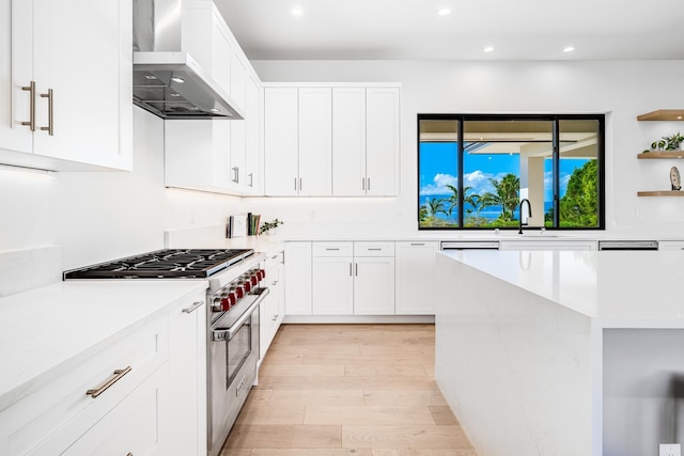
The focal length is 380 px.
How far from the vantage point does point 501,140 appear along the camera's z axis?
4641mm

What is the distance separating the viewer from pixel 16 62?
99 centimetres

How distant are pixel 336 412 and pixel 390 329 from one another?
1708mm

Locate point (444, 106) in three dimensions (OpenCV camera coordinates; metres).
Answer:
(1.19, -1.43, 4.47)

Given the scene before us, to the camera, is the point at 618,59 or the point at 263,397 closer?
the point at 263,397

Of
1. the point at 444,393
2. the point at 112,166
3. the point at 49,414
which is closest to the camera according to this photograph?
the point at 49,414

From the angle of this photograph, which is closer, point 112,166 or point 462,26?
point 112,166

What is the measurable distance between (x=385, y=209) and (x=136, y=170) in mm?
2812

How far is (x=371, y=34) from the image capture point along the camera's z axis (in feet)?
12.3

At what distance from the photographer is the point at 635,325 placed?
893mm

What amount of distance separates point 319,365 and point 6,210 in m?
2.16

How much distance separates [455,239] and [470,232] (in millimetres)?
702

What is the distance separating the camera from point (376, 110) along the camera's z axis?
13.6 feet

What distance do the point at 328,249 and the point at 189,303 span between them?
2.54 metres

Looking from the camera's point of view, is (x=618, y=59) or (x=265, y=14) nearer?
(x=265, y=14)

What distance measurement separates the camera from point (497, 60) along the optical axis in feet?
14.6

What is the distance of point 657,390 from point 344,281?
2.99 m

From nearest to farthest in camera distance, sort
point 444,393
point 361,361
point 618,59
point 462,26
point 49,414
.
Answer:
point 49,414 → point 444,393 → point 361,361 → point 462,26 → point 618,59

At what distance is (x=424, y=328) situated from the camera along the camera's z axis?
388 centimetres

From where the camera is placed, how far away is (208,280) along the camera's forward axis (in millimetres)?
1585

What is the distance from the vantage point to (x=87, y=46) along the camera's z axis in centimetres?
128

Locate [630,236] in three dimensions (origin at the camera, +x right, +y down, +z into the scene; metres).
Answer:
(3.00, 0.09, 3.98)

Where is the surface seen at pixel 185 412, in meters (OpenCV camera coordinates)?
(-0.57, 0.67, 1.39)
